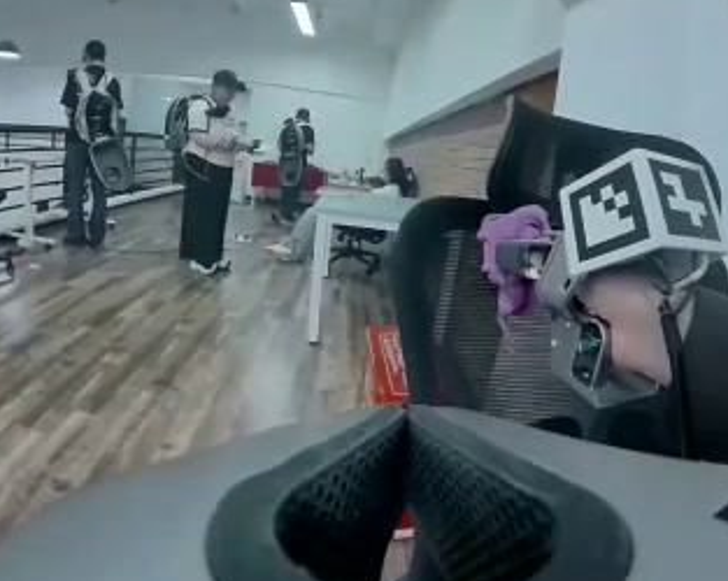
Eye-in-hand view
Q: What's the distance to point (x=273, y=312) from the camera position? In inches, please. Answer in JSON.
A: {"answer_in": 91.1}
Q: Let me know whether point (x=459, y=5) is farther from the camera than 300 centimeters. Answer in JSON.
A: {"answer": false}
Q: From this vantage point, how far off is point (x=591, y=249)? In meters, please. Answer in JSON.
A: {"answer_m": 0.187}
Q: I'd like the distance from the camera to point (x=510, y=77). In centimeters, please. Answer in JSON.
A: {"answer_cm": 114.4}
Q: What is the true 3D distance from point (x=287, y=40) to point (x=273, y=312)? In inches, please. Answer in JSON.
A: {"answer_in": 151.4}
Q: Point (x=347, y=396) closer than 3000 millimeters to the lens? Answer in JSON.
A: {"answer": true}
